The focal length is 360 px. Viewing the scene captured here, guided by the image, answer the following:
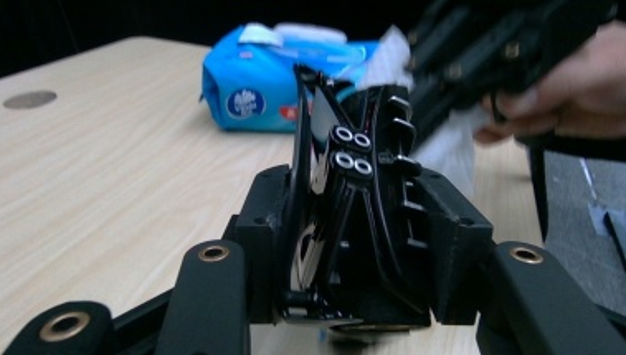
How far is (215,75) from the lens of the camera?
31.7cm

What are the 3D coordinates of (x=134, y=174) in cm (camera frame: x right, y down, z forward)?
(-14.6, -0.3, 29.3)

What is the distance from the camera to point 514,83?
0.479 ft

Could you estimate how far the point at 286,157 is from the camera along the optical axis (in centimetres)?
32.2

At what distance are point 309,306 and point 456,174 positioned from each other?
0.118m

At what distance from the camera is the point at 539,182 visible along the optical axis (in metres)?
0.315

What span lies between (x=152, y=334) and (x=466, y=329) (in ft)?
0.592

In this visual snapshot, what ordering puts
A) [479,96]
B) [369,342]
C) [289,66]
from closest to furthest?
[479,96] → [369,342] → [289,66]

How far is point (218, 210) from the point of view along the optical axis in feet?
0.866

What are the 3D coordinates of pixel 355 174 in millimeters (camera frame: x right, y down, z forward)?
(9, -1, 78)

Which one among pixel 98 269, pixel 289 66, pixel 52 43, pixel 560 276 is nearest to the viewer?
pixel 560 276

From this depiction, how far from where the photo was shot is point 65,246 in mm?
230

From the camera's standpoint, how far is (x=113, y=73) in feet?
1.522

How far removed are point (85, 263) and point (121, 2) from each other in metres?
1.356

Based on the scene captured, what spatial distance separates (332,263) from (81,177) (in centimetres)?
28.6

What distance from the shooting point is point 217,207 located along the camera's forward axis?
26.6 centimetres

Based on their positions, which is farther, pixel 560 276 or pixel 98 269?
pixel 98 269

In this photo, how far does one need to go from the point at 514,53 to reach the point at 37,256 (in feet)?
0.925

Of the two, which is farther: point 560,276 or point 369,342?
point 369,342

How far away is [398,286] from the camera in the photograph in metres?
0.077

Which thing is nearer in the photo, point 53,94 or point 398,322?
point 398,322

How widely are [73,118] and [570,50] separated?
0.414 metres

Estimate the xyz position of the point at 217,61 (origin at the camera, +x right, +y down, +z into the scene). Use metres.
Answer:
(-0.086, -0.104, 0.322)
